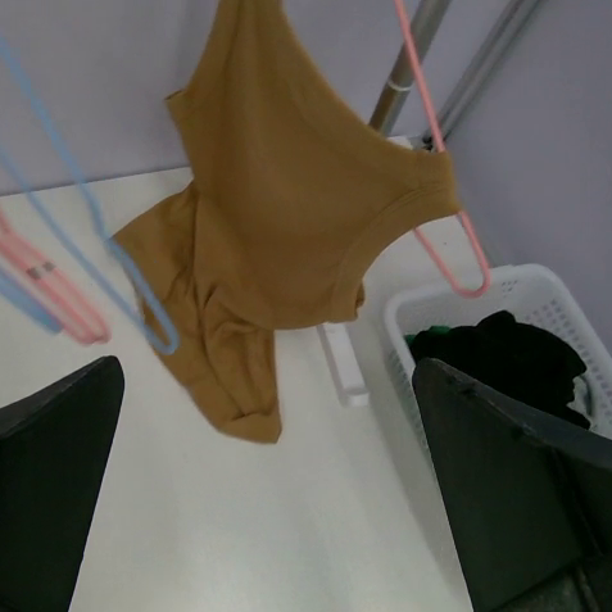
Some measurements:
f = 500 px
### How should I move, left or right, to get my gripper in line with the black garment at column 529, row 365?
Easy: right.

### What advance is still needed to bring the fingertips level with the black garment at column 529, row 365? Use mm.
About 194 mm along the axis.

